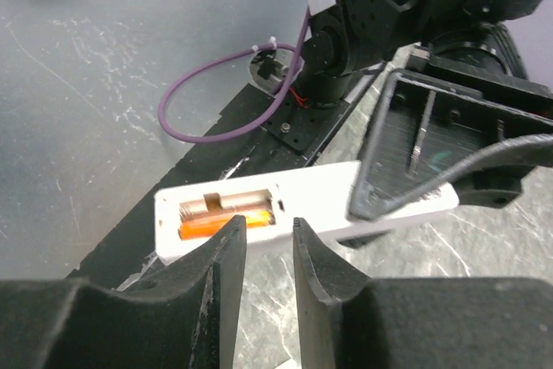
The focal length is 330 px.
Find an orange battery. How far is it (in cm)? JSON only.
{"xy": [201, 227], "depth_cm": 15.6}
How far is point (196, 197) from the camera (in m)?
0.16
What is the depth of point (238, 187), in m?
0.16
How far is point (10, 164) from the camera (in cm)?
34.9
